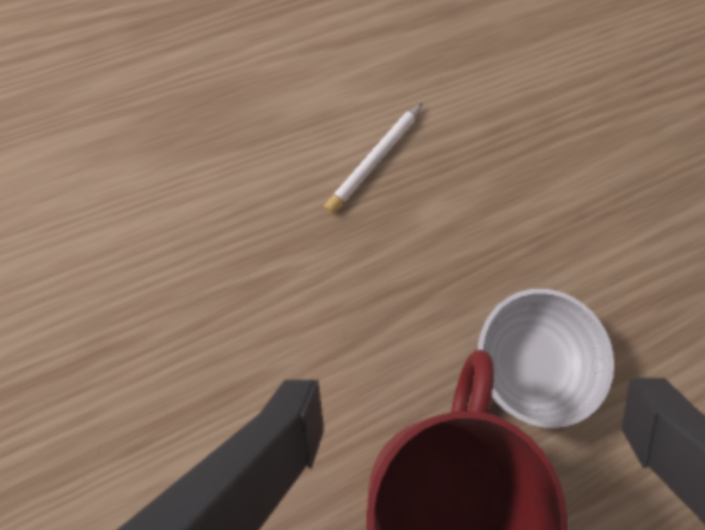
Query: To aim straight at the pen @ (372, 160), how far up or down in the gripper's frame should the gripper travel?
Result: 3.7 cm up.
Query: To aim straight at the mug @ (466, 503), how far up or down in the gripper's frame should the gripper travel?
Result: 14.8 cm down.
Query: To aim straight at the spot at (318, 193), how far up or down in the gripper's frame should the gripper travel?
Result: 1.6 cm up.
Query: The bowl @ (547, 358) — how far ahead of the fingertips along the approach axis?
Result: ~16.9 cm.
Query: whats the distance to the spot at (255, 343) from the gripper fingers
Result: ~21.3 cm.
